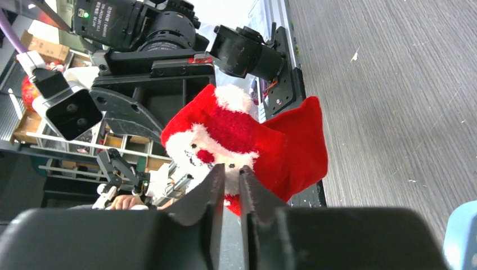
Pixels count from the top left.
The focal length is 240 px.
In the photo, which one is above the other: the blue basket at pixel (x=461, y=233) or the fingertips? the fingertips
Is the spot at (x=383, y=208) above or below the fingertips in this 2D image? below
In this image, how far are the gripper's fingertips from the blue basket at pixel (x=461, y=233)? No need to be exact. 6 inches
